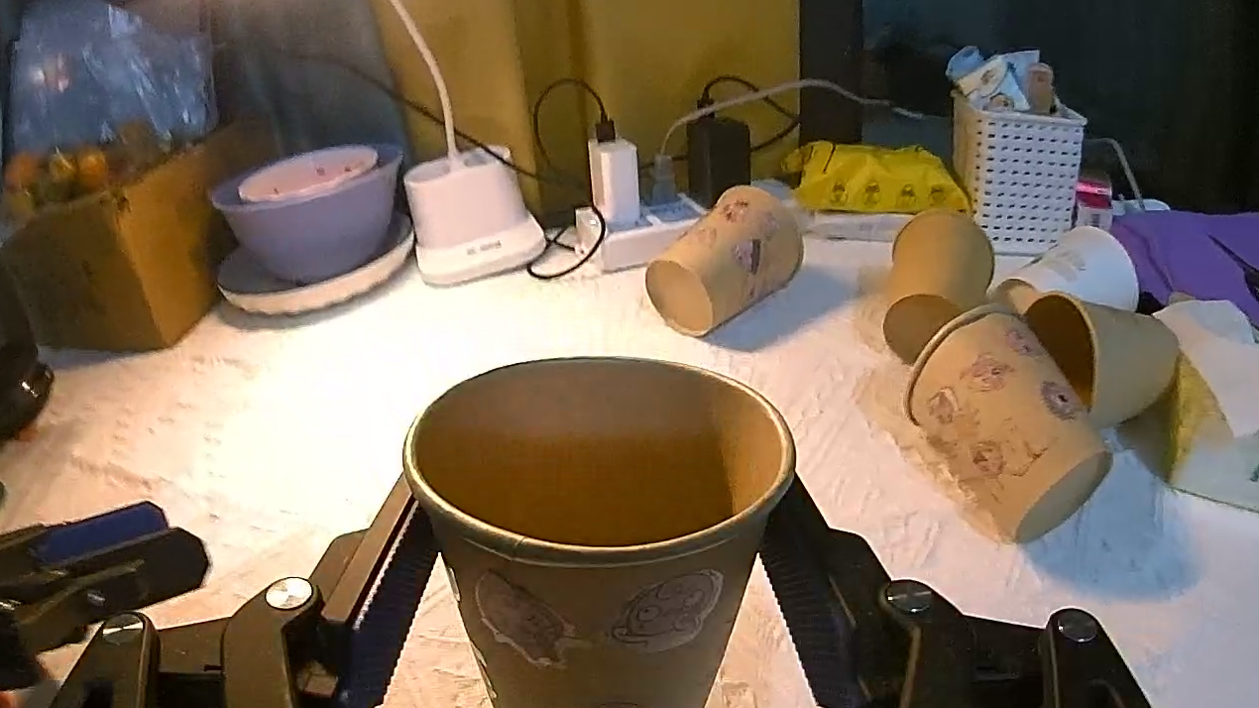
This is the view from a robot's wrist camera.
breadth of the brown paper cup at x=741, y=253 - 0.058m.
the brown paper cup at x=741, y=253 camera distance - 0.345m.
nearer to lens (the cardboard box at x=118, y=267 / the desk lamp at x=476, y=226) - The cardboard box.
object length the brown paper cup at x=741, y=253 - 0.102m.
the white basket at x=1015, y=164 camera depth - 0.372m.
